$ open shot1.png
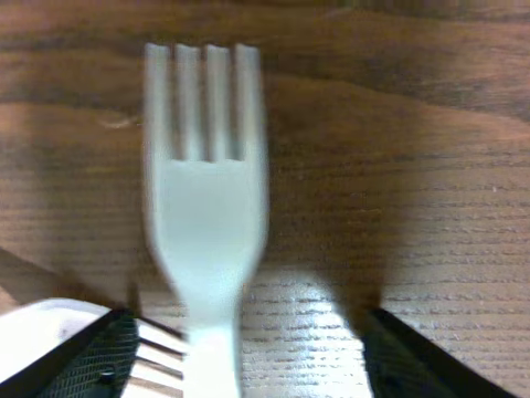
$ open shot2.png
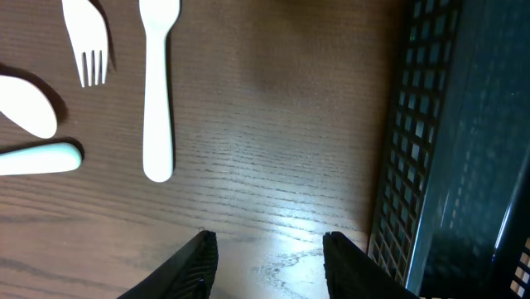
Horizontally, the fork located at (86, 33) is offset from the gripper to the left.
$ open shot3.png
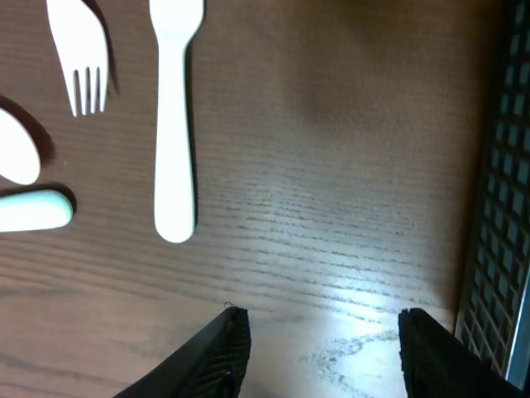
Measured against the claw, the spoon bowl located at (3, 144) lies left.
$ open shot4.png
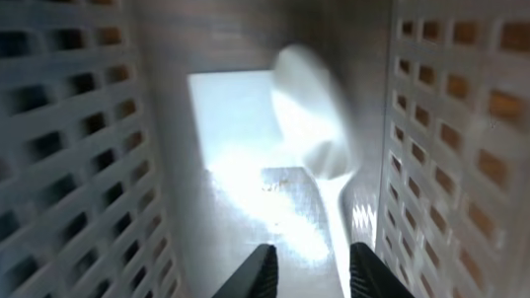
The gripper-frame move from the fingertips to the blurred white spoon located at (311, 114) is zero centimetres right, three centimetres up and seven centimetres forward.
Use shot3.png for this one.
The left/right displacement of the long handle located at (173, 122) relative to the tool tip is seven centimetres left.
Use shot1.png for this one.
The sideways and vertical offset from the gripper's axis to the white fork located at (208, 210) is one centimetre left and three centimetres up.
